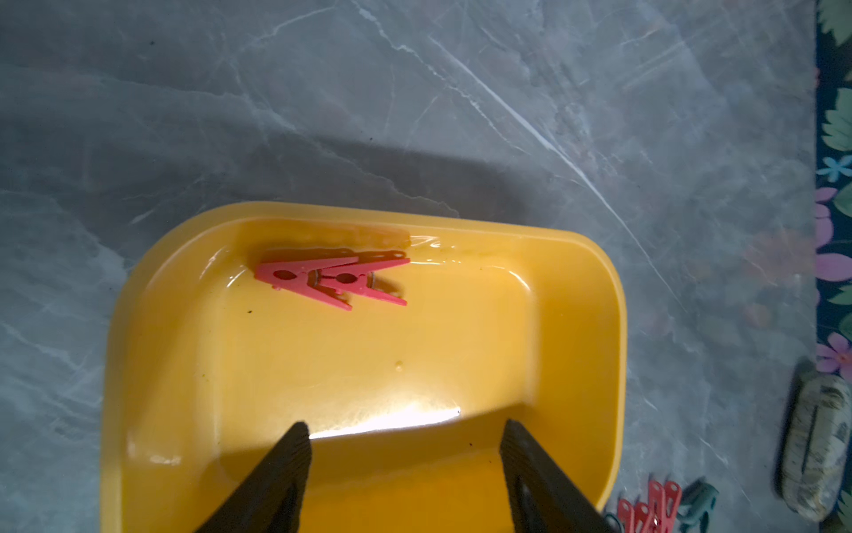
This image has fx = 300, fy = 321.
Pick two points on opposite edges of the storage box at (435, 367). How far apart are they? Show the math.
True span ≈ 24.5 cm
Opposite edges: (106, 367), (625, 367)
Span in the image = 625 - 106 = 519 px
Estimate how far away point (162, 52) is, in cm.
15.7
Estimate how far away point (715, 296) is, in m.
0.324
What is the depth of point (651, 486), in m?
0.285
